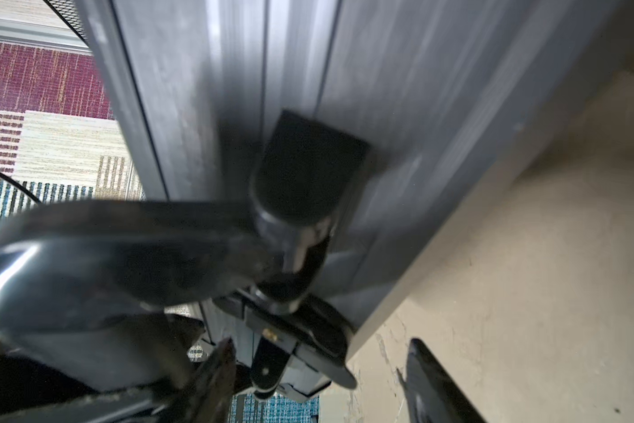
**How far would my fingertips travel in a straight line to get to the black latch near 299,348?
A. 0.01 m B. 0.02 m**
A

